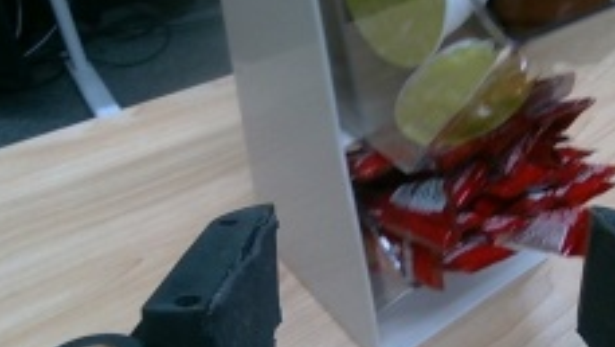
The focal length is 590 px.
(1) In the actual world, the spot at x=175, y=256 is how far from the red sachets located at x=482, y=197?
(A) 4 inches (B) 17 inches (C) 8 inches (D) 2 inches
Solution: C
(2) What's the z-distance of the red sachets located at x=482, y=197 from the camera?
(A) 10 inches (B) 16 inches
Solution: A
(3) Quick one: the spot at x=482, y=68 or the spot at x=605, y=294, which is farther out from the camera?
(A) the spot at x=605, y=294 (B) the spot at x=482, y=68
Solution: B
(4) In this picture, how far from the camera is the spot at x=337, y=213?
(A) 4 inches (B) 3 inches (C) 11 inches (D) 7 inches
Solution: C
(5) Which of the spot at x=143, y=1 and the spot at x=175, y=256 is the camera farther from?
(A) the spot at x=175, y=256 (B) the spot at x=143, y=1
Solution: B
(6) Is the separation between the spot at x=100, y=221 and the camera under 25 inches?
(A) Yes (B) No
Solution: A
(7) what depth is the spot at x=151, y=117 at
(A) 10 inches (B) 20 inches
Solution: B
